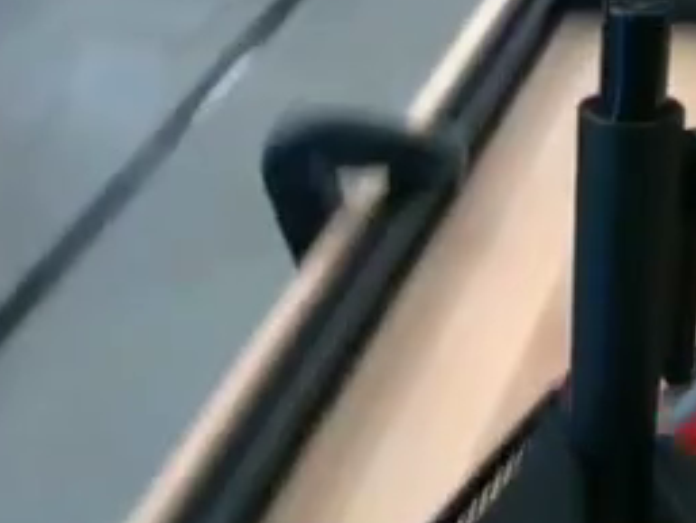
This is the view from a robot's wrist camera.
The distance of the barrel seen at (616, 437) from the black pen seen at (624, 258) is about 2 cm.
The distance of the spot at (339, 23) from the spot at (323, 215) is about 180 cm.
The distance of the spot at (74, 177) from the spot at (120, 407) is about 63 cm.
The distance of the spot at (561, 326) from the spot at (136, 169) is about 167 cm.
